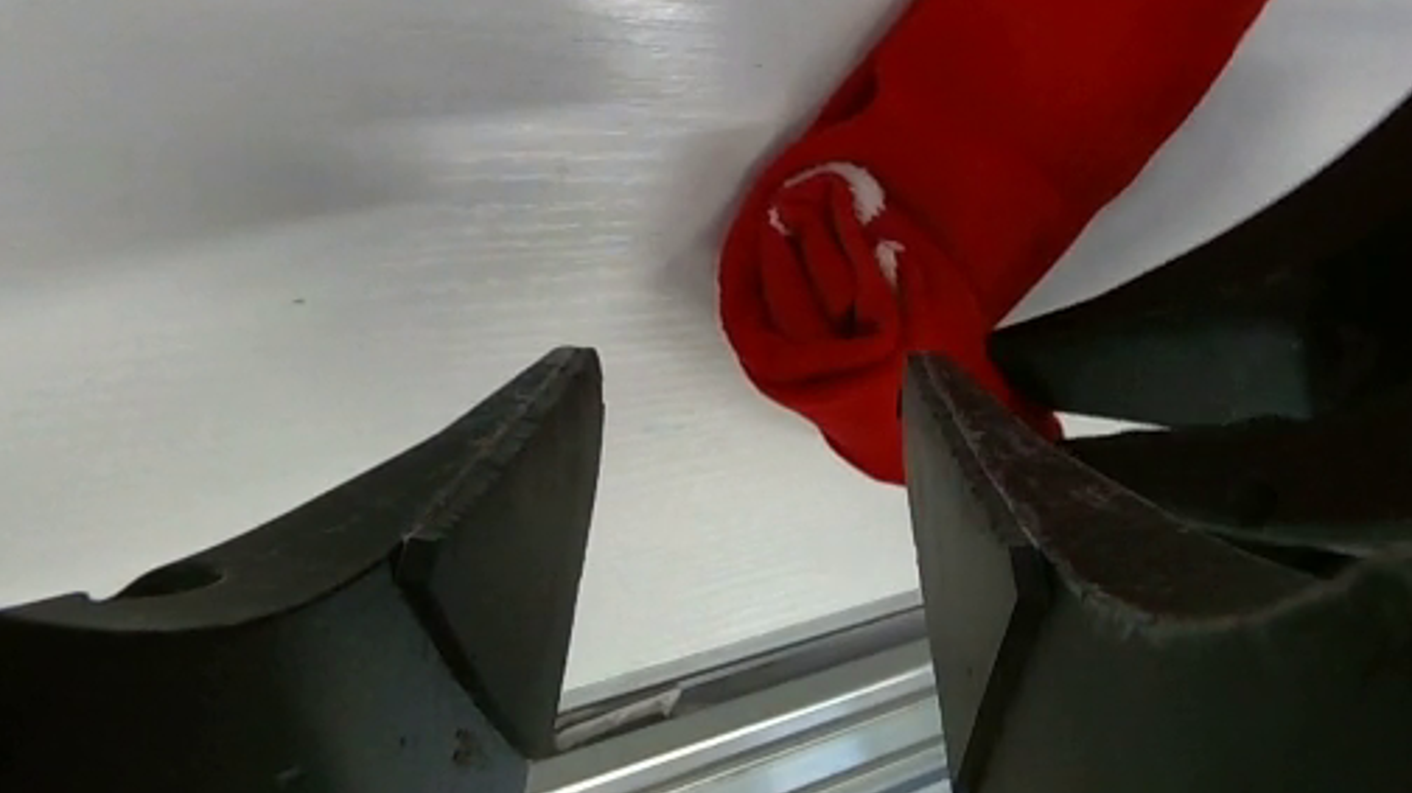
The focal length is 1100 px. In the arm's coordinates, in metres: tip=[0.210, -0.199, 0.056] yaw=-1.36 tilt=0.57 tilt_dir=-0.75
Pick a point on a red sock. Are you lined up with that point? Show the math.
Red sock: pixel (1074, 29)
Going straight down, the gripper lands at: (621, 206)
Gap right in the picture ≈ 0.084 m
Gap up in the picture ≈ 0.020 m
Picture right, in the arm's axes = (cos(yaw), sin(yaw)) = (cos(-1.36), sin(-1.36)) = (0.209, -0.978)
Picture up, in the arm's axes = (-sin(yaw), cos(yaw)) = (0.978, 0.209)
Move = gap right * picture right + gap up * picture up = 0.084 * (0.209, -0.978) + 0.020 * (0.978, 0.209) = (0.037, -0.078) m
Target = tip + move = (0.210, -0.199) + (0.037, -0.078) = (0.247, -0.277) m
Length of the move = sqrt(0.037^2 + (-0.078)^2) = 0.086 m
Lined up (within 0.02 m)? 0.086 >= 0.02, so no
